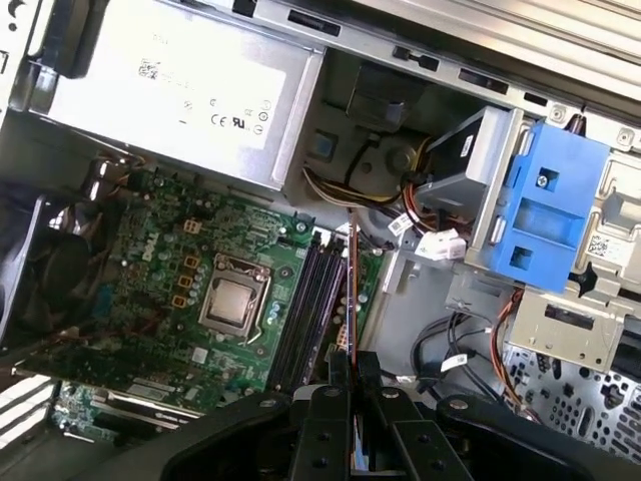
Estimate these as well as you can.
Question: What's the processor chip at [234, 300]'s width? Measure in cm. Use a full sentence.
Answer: The width across the processor chip at [234, 300] works out to 5.0 cm.

